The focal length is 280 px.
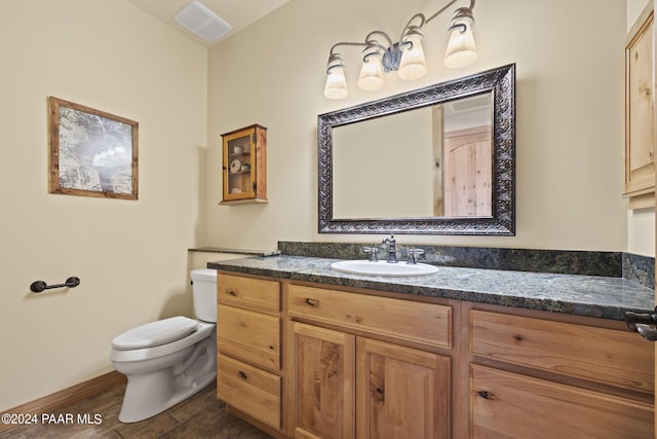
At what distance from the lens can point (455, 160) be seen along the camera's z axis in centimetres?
144

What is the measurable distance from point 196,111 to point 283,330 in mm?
2175

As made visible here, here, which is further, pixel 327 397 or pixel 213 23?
pixel 213 23

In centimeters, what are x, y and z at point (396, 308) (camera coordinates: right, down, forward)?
(25, 33, 105)

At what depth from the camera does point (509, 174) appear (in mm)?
1295

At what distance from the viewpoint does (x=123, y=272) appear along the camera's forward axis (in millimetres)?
2062

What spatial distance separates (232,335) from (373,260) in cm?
86

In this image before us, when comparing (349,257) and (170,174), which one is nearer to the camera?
(349,257)

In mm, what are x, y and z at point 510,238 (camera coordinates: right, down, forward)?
(839, 85, 1311)

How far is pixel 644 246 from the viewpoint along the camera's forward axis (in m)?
0.98

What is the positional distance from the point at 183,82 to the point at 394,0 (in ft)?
6.08

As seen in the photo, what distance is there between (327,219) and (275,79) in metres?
1.18

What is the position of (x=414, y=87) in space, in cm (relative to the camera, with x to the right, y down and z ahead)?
(47, -73, 157)

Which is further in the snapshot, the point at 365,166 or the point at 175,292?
the point at 175,292

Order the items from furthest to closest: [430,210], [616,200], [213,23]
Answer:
[213,23], [430,210], [616,200]

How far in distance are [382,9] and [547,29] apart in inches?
33.9

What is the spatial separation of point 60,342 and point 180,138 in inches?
65.1

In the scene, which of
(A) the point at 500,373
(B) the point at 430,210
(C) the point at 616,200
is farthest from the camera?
(B) the point at 430,210

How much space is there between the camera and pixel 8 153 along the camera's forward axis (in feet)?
5.18

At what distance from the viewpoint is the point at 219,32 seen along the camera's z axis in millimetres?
2365

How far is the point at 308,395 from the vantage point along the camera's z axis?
4.16ft

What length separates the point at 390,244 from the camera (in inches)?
59.4

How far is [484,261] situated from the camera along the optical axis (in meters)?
1.34
